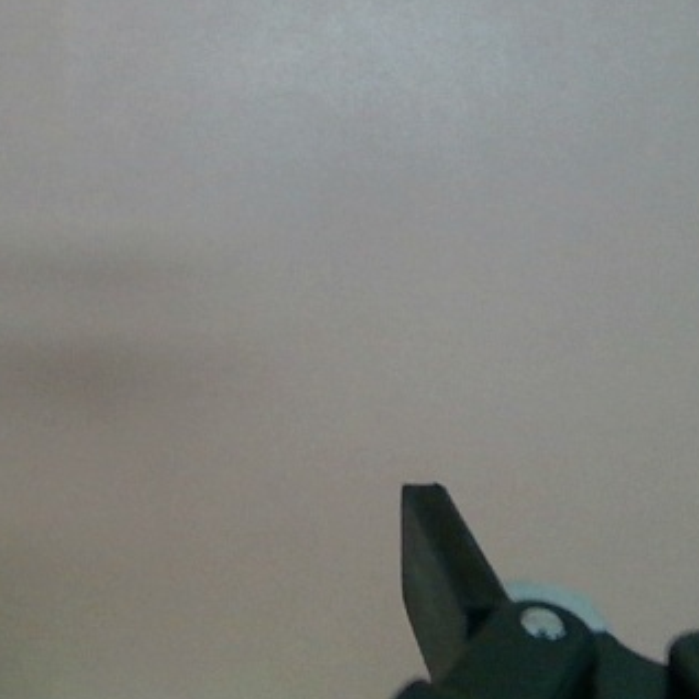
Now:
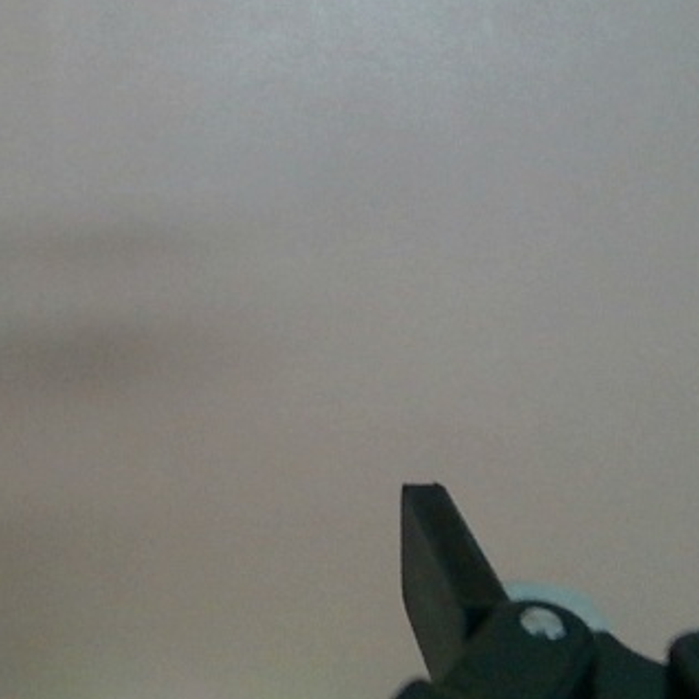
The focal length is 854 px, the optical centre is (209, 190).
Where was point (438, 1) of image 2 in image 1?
[454, 27]
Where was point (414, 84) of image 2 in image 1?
[425, 108]
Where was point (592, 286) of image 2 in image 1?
[588, 324]
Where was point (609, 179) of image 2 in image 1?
[612, 217]
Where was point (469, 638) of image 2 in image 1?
on the gripper
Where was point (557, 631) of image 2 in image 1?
on the gripper
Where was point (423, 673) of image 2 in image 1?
on the gripper
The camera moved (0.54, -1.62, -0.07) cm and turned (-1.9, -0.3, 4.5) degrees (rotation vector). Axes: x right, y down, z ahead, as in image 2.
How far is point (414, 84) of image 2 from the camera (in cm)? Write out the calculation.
Same point in image 1: (425, 108)
Lens distortion: small
Without the rotation = (425, 108) rotated by (1.9, 0.3, -4.5) degrees = (422, 62)
Disparity in y = 62 − 84 = -22 px
Pixels from centre = 62 − 190 = -128 px
Depth = (focal length × move down − pixels from centre × move ahead) ÷ disparity = (854 × (-1.62) − (-128) × (-0.07)) ÷ (-22) = (-1383.48 − 8.96) ÷ (-22) = -1392.44 ÷ (-22) = 63.3 cm
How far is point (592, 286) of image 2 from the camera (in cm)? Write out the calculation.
Same point in image 1: (588, 324)
Lens distortion: small
Without the rotation = (588, 324) rotated by (1.9, 0.3, -4.5) degrees = (600, 265)
Disparity in y = 265 − 286 = -21 px
Pixels from centre = 265 − 190 = 75 px
Depth = (focal length × move down − pixels from centre × move ahead) ÷ disparity = (854 × (-1.62) − 75 × (-0.07)) ÷ (-21) = (-1383.48 − (-5.25)) ÷ (-21) = -1378.23 ÷ (-21) = 65.6 cm
